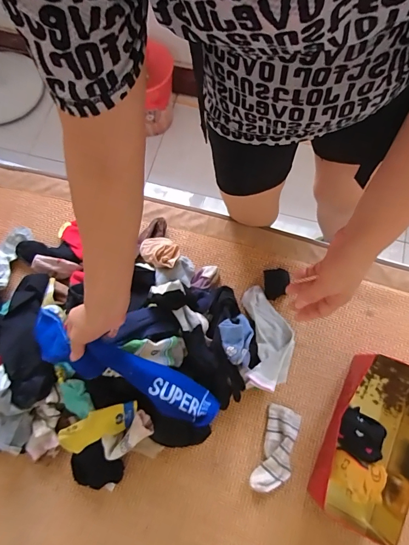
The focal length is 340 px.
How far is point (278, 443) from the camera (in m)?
0.641
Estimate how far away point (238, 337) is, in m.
0.630
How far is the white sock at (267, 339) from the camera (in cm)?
67.8
